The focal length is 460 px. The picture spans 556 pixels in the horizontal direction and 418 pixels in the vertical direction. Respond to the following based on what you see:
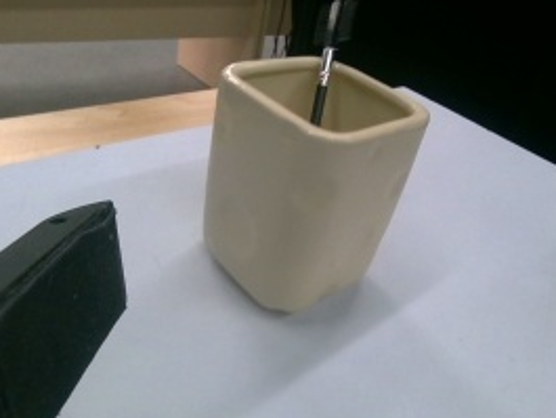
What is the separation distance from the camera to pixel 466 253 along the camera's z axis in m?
0.319

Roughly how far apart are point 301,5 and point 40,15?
0.772 metres

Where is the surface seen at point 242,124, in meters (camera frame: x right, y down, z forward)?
(-0.016, -0.037, 0.203)

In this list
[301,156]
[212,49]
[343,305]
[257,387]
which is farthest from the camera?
[212,49]

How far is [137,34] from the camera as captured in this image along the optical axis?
1.527 meters

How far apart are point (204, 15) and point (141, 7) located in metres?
0.234

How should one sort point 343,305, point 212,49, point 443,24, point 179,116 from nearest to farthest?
point 343,305, point 179,116, point 443,24, point 212,49

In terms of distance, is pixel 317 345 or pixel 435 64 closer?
pixel 317 345

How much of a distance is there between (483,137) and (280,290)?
0.366 meters

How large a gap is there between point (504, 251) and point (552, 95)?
917 mm

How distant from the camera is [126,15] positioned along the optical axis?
4.821ft

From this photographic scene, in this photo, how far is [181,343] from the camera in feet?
0.718

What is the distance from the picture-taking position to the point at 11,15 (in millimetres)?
1271

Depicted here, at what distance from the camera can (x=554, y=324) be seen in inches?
10.85

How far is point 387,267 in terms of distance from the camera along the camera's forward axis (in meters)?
0.291

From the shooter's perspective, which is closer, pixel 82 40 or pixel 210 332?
pixel 210 332

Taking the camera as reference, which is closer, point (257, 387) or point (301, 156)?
point (301, 156)

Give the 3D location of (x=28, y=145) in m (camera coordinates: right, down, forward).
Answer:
(-0.191, -0.048, 0.358)

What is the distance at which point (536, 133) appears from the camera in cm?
109.8

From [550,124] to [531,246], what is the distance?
89.5 centimetres

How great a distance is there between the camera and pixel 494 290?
0.953 ft

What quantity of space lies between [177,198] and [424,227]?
180 millimetres

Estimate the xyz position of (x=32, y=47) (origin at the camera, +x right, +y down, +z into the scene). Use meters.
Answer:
(-1.118, -0.737, 2.127)
